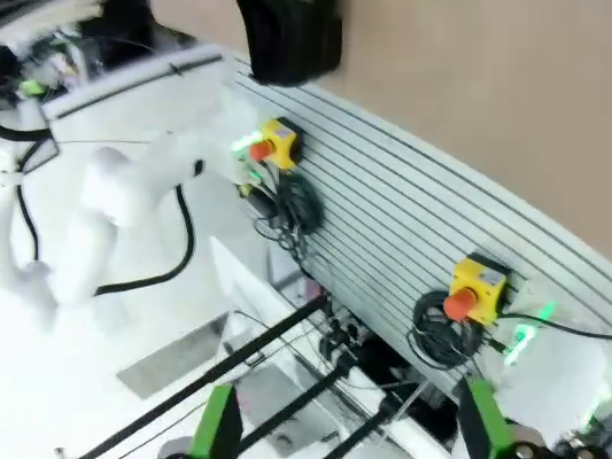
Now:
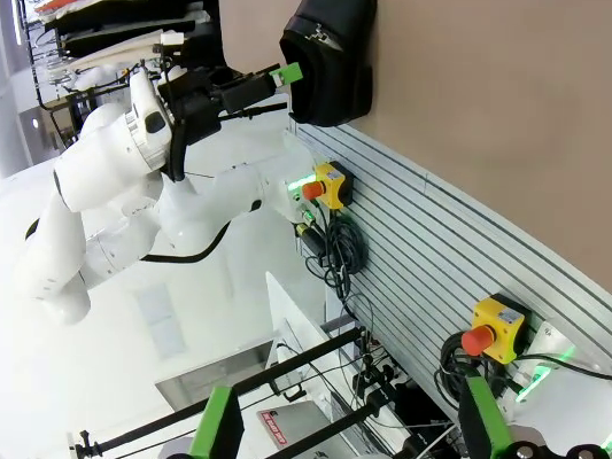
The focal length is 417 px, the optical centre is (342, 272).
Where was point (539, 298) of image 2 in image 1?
[519, 257]
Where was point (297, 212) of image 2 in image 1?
[242, 173]
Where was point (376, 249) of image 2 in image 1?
[332, 208]
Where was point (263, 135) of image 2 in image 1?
[198, 94]
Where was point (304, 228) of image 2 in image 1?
[250, 189]
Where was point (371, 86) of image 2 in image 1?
[338, 40]
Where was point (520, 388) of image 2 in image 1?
[503, 347]
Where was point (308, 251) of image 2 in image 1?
[255, 213]
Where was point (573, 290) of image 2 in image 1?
[557, 250]
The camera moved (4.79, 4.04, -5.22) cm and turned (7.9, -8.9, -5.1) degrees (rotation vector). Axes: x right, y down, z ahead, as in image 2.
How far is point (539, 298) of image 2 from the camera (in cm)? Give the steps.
In image 1: (519, 257)
Lens distortion: too large to triangulate
Estimated depth ≈ 56.2 cm
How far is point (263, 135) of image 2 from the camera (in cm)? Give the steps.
In image 1: (198, 94)
Lens distortion: too large to triangulate
Estimated depth ≈ 127.0 cm
